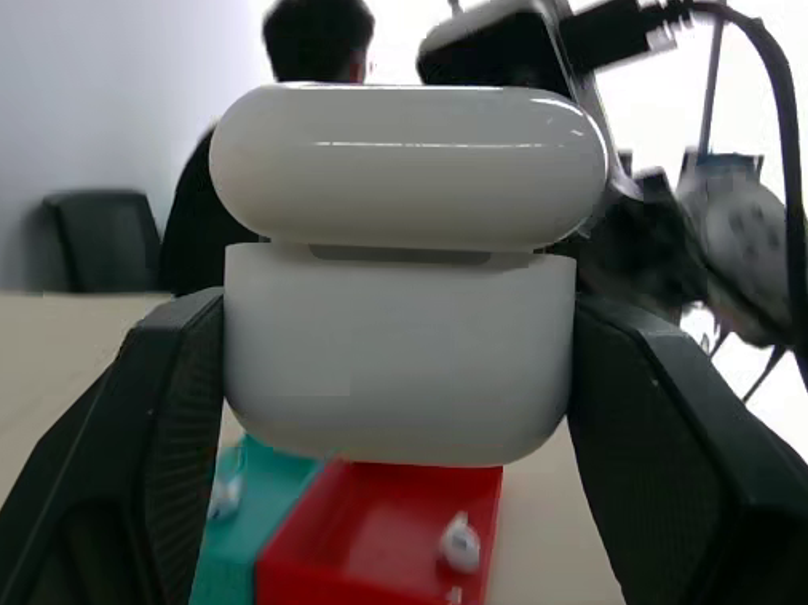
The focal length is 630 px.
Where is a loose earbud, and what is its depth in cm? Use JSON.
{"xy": [460, 537], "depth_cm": 27.1}
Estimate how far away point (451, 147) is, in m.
0.08
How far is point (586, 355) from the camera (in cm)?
8.9
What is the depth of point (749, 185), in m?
0.26
